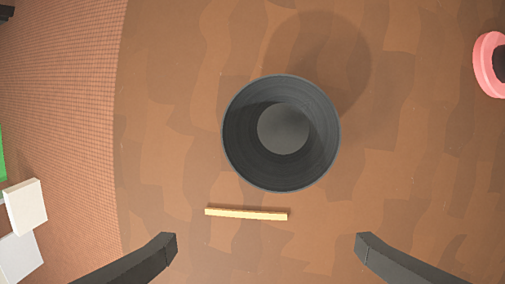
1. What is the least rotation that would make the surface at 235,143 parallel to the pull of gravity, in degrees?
27
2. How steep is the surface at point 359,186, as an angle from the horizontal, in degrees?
0
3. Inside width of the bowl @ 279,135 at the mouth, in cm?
11
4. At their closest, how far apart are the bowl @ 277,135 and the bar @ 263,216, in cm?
6
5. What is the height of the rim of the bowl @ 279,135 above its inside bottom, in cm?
5
